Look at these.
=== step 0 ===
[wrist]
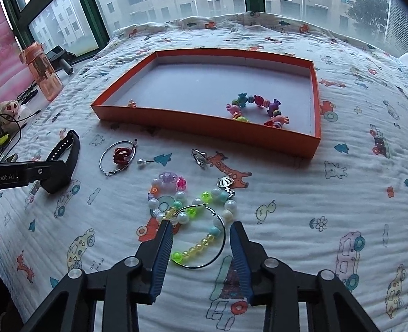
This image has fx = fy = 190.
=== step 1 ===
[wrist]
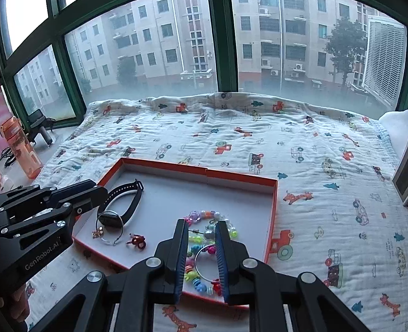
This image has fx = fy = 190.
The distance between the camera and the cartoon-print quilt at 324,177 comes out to 310 mm.
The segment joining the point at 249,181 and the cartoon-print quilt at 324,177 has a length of 154 mm.
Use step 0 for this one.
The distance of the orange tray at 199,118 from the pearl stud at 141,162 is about 75 mm.
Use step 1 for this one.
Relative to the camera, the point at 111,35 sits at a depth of 478 mm.
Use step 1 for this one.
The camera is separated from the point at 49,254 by 83 mm.
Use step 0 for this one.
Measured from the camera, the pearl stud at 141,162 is 193 mm away.
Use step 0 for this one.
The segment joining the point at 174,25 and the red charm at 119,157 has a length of 552 mm.
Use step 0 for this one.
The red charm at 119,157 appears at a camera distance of 196 mm.
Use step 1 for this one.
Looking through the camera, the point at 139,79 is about 575 mm away.
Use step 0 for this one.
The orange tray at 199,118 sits 186 mm from the camera.
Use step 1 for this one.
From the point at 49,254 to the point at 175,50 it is 571 mm.
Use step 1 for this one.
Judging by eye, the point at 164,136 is 467 mm from the camera.
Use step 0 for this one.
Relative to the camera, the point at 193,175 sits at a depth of 179 mm.
